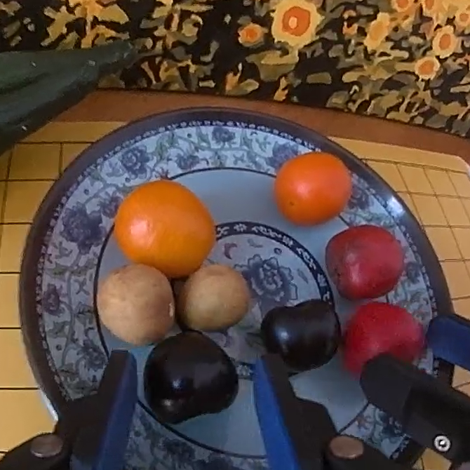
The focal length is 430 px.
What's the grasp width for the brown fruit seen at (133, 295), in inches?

about 0.9 in

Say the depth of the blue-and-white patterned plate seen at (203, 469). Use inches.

about 5.0 in

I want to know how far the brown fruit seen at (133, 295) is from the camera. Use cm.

about 13.0 cm

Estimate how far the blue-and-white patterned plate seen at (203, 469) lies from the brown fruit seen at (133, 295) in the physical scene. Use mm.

about 61 mm

